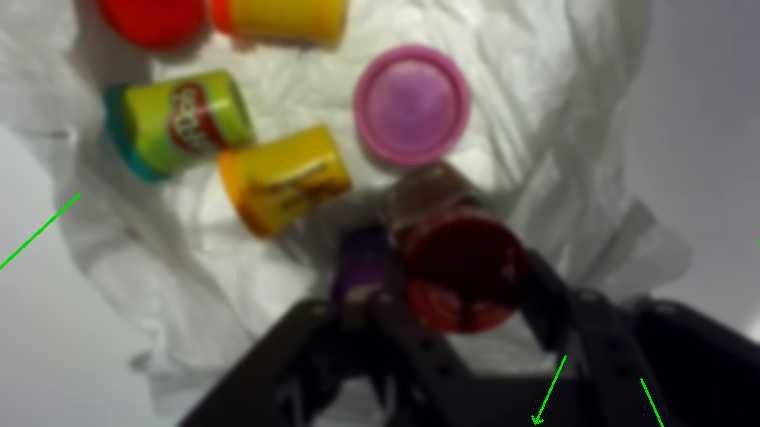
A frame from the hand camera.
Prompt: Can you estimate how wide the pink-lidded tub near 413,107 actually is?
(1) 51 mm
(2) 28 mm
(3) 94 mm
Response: 1

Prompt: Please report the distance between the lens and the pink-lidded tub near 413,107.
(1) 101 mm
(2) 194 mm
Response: 2

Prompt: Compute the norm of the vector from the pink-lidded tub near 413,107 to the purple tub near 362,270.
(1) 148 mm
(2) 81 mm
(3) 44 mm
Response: 2

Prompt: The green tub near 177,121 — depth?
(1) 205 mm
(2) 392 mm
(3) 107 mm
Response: 1

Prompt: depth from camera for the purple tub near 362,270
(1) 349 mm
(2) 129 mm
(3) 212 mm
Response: 3

